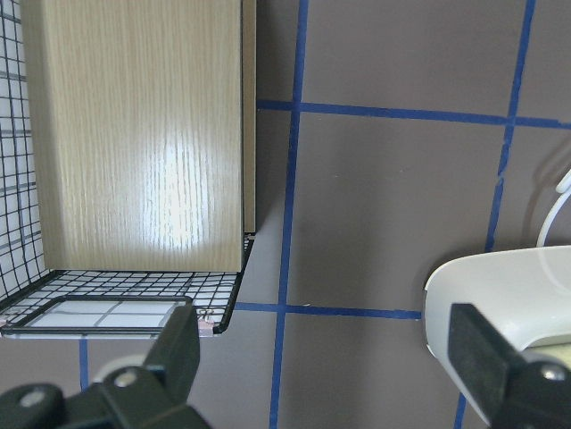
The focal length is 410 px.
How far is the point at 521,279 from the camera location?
17.00 inches

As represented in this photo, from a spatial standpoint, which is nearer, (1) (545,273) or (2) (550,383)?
(2) (550,383)

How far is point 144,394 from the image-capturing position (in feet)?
0.307

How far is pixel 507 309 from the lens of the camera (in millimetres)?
397

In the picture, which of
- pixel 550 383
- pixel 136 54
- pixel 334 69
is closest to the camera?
pixel 550 383

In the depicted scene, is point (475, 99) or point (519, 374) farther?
point (475, 99)

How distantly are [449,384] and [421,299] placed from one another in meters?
0.116

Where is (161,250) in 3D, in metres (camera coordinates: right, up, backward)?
(-0.128, -0.037, -0.413)

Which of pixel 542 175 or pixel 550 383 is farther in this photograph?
pixel 542 175

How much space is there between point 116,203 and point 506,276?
40.3cm

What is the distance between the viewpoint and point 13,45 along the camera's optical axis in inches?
14.49

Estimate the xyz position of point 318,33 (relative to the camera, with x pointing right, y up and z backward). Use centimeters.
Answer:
(3.2, 19.7, -45.2)

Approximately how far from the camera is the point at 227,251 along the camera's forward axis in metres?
0.449

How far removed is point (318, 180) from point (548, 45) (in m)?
0.298

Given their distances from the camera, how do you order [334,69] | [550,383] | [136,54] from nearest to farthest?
[550,383], [136,54], [334,69]

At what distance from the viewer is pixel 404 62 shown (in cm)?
45.9

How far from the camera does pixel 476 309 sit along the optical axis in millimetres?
134

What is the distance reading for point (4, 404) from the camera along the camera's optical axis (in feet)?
0.306

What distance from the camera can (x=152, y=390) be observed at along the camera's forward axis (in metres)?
0.095

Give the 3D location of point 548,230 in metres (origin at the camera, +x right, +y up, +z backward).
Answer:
(0.302, -0.019, -0.481)

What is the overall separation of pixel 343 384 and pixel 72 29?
47.4 centimetres

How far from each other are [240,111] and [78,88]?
0.485ft

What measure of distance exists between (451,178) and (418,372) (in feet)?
0.783
